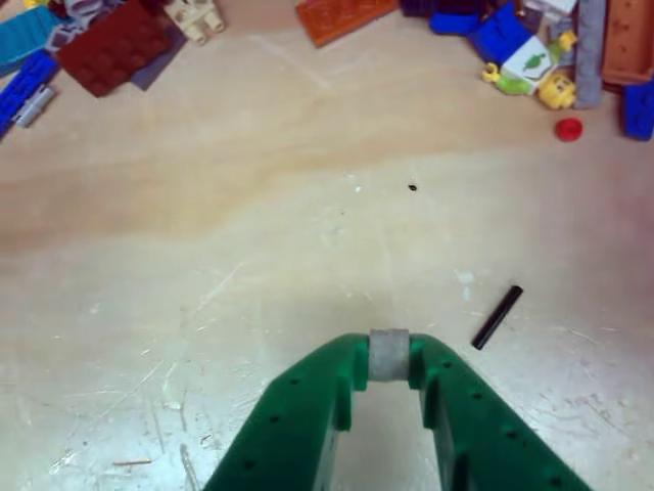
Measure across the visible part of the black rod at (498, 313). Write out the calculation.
Actual size ≈ 3.7 cm
Opposite edges: (475, 347), (519, 286)
Size in the image = sqrt((519 - 475)^2 + (347 - 286)^2) = 75 px
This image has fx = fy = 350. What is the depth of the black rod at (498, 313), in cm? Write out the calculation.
Depth = focal length * actual size / size in the image = 350 * 3.7 / 75 = 17.3 cm
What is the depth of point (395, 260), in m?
0.181
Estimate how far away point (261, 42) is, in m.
0.198
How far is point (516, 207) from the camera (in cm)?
18.1
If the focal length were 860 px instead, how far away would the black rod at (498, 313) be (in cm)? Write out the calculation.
Depth = focal length * actual size / size in the image = 860 * 3.7 / 75 = 42.4 cm
